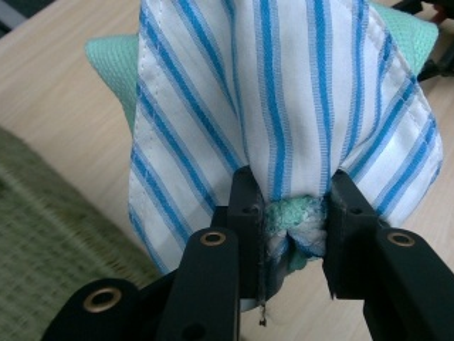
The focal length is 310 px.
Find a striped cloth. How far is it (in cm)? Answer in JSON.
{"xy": [278, 88], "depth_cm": 8.2}
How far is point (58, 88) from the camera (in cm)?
33.8
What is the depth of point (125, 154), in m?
0.314
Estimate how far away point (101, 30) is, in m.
0.370
